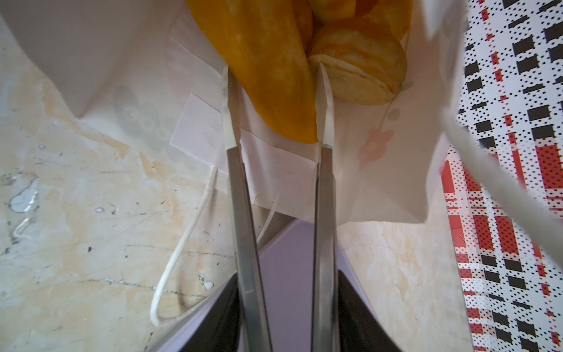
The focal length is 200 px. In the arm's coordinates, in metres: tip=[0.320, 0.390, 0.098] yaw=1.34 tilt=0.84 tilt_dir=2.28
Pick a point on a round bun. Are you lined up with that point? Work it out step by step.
Round bun: at (356, 69)
Spot straight below the gripper: (283, 285)
Offset right in the picture ≈ 0.048 m
Offset up in the picture ≈ 0.118 m
Picture right, in the arm's axes = (cos(yaw), sin(yaw)) = (cos(1.34), sin(1.34)) = (0.229, 0.973)
Picture up, in the arm's axes = (-sin(yaw), cos(yaw)) = (-0.973, 0.229)
Move = offset right · picture right + offset up · picture up = 0.048 · (0.229, 0.973) + 0.118 · (-0.973, 0.229) = (-0.104, 0.074) m
New position = tip + move = (0.320, 0.390) + (-0.104, 0.074) = (0.216, 0.464) m
Distance to move = √((-0.104)² + 0.074²) = 0.128 m
Lined up (within 0.02 m)? 0.128 ≥ 0.02, so no
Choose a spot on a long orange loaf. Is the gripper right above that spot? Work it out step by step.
Long orange loaf: at (267, 40)
Spot straight below the gripper: (283, 285)
Offset right in the picture ≈ -0.007 m
Offset up in the picture ≈ 0.127 m
Picture right, in the arm's axes = (cos(yaw), sin(yaw)) = (cos(1.34), sin(1.34)) = (0.229, 0.973)
Picture up, in the arm's axes = (-sin(yaw), cos(yaw)) = (-0.973, 0.229)
Move = offset right · picture right + offset up · picture up = -0.007 · (0.229, 0.973) + 0.127 · (-0.973, 0.229) = (-0.125, 0.022) m
New position = tip + move = (0.320, 0.390) + (-0.125, 0.022) = (0.195, 0.412) m
Distance to move = √((-0.125)² + 0.022²) = 0.127 m
Lined up (within 0.02 m)? 0.127 ≥ 0.02, so no
